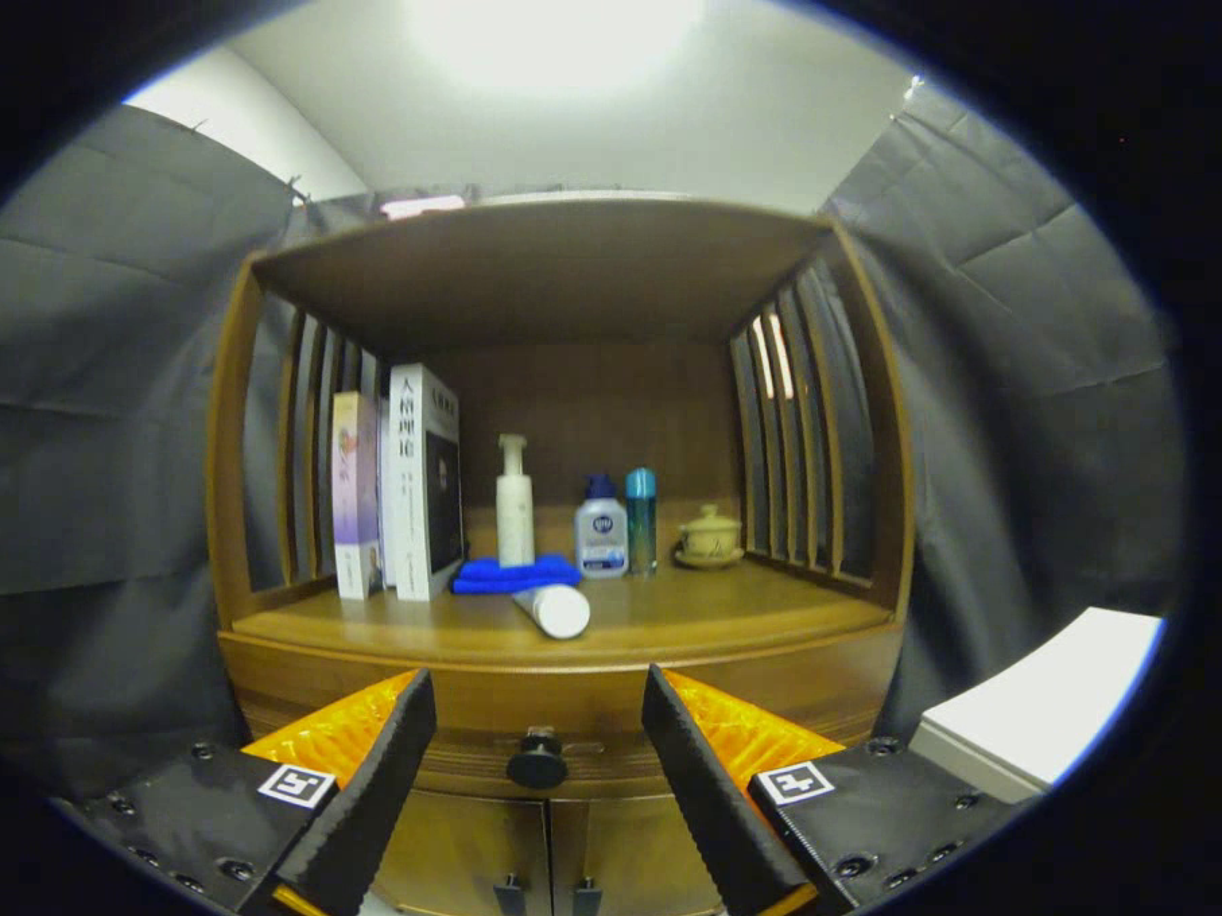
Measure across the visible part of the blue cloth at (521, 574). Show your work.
Physical span ≈ 12.7 cm
Edge pixels: (455, 577), (578, 572)
Apparent span = √((578 - 455)² + (577 - 572)²) = 123 px
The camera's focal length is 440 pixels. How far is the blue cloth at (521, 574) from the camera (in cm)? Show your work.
Distance from the camera = focal length · physical span / apparent span = 440 · 12.7 / 123 = 45.4 cm
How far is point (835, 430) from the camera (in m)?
0.34
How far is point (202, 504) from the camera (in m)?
0.69
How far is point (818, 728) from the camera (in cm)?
23.9
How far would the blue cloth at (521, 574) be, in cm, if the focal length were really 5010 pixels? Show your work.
Distance from the camera = focal length · physical span / apparent span = 5010 · 12.7 / 123 = 517.3 cm
